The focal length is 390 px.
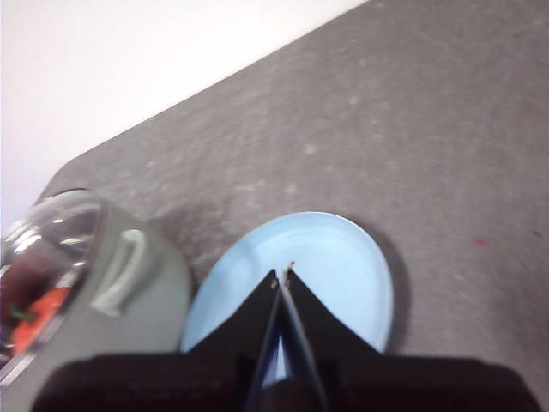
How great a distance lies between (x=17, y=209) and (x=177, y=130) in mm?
732

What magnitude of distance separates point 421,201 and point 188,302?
9.48 inches

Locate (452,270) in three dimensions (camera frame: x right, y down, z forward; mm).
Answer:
(129, 50, 293)

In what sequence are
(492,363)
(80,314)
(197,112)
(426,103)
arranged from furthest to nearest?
(197,112)
(426,103)
(80,314)
(492,363)

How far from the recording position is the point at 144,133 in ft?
2.769

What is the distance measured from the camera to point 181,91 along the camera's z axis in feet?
2.725

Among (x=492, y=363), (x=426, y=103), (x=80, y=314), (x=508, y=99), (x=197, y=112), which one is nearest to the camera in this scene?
(x=492, y=363)

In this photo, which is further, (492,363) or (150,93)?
(150,93)

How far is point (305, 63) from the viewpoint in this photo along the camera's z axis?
64.1 cm

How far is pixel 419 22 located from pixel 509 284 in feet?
1.331

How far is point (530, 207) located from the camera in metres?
0.290

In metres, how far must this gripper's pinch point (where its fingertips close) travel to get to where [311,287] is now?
0.222

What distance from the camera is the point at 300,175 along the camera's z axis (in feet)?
1.516

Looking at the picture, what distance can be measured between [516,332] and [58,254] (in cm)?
44.9

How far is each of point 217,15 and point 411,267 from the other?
59.8cm

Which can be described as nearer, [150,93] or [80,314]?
[80,314]

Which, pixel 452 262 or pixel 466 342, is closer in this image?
pixel 466 342

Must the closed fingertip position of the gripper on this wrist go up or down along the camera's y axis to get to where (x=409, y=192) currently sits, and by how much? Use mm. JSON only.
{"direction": "up", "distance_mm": 37}

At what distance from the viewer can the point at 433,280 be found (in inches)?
11.65

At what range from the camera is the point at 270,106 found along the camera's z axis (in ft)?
2.008

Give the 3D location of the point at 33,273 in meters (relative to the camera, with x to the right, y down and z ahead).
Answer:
(-0.279, 0.077, 0.437)

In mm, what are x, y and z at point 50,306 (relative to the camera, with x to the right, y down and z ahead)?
(-219, 97, 368)

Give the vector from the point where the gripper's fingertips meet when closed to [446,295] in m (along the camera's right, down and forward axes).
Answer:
(0.121, 0.040, 0.150)

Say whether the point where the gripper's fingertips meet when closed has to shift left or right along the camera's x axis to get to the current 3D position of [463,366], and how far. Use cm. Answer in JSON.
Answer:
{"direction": "right", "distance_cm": 2.7}

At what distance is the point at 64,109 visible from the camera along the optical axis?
890 millimetres

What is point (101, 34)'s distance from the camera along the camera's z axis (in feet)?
2.457

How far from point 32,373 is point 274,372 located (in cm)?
24.9
